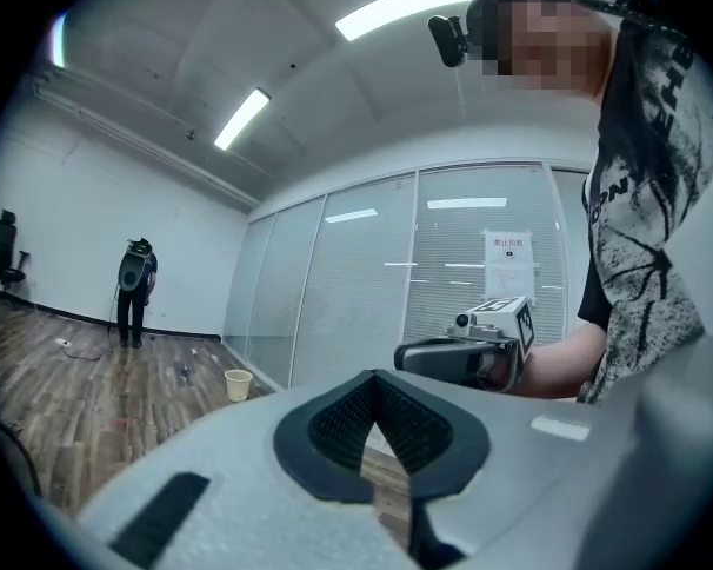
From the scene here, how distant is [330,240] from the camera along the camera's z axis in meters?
1.795

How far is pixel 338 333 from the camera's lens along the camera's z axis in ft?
4.930

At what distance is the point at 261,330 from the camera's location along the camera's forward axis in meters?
2.154

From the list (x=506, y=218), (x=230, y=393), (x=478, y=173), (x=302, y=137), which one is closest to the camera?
(x=506, y=218)

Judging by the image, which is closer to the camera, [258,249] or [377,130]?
[377,130]

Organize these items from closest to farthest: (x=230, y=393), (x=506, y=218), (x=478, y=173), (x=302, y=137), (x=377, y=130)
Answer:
(x=506, y=218) < (x=478, y=173) < (x=230, y=393) < (x=377, y=130) < (x=302, y=137)

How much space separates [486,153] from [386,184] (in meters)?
0.944

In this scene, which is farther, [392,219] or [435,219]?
[392,219]

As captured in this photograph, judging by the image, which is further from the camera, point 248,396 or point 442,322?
point 248,396

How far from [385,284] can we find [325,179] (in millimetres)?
1655

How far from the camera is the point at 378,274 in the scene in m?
1.412

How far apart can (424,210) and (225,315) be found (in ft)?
11.973

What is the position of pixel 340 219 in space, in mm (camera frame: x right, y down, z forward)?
(-168, -673, 1784)

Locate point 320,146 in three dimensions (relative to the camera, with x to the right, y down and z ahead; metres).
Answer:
(-0.603, -2.201, 2.431)

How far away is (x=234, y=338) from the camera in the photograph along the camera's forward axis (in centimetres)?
258.4

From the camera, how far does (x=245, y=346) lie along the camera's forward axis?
2337 mm

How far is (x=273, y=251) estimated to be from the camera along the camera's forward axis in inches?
93.65

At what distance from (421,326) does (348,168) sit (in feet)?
6.236

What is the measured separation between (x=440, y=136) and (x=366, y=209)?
1075mm

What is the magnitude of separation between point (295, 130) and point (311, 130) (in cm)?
25.6

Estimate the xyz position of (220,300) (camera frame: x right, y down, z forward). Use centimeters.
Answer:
(-254.5, 28.9, 293.5)

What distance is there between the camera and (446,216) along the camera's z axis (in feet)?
3.955

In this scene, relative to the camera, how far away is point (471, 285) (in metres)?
1.028
